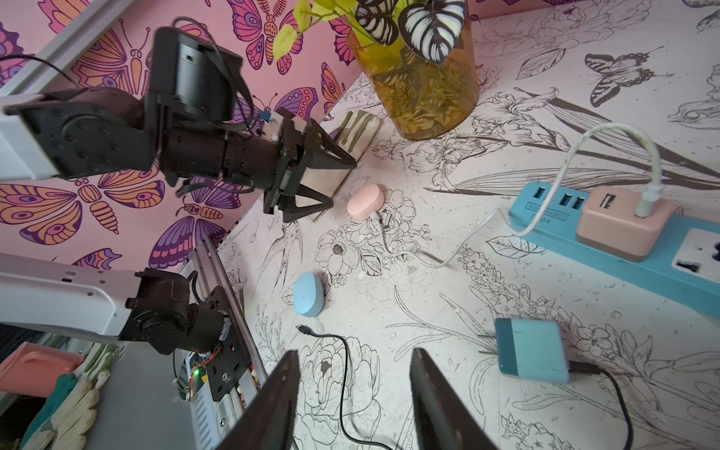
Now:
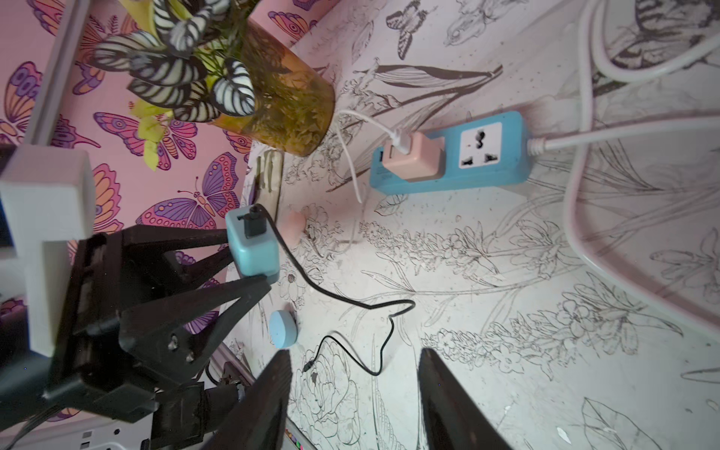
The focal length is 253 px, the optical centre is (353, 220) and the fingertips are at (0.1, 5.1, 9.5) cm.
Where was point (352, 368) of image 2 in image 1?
[383, 388]
